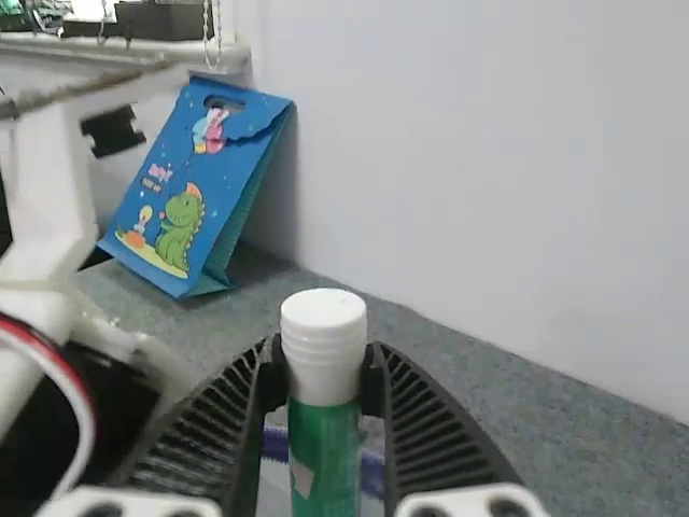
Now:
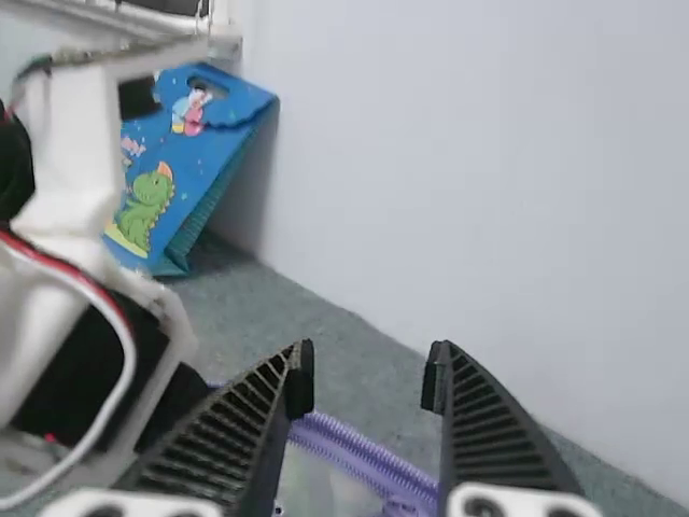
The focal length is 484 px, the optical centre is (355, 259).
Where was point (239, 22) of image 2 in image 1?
[245, 36]
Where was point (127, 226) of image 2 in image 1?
[165, 250]
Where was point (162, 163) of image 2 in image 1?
[189, 184]
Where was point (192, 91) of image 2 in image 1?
[209, 110]
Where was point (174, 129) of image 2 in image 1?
[197, 150]
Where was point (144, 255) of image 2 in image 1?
[184, 276]
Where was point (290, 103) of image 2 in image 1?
[304, 105]
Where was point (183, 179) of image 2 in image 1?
[211, 196]
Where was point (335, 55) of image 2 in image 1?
[341, 48]
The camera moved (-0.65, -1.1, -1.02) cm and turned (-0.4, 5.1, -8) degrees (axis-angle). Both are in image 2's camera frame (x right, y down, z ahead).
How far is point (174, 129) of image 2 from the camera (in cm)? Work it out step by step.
In image 1: (197, 150)
Lens distortion: small
Corrected for the turn = (197, 150) rotated by (0.4, -5.1, 8) degrees = (165, 118)
Parallax in y = 118 − 129 = -11 px
Pixels from centre = 118 − 259 = -141 px
Depth = (focal length × move down − pixels from centre × move ahead) / parallax = (484 × (-1.1) − (-141) × (-1.02)) / (-11) = (-532.4 − 143.82) / (-11) = -676.22 / (-11) = 61.5 cm
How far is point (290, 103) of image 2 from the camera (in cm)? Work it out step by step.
In image 1: (304, 105)
Lens distortion: small
Corrected for the turn = (304, 105) rotated by (0.4, -5.1, 8) degrees = (283, 91)
Parallax in y = 91 − 103 = -12 px
Pixels from centre = 91 − 259 = -168 px
Depth = (focal length × move down − pixels from centre × move ahead) / parallax = (484 × (-1.1) − (-168) × (-1.02)) / (-12) = (-532.4 − 171.36) / (-12) = -703.76 / (-12) = 58.6 cm
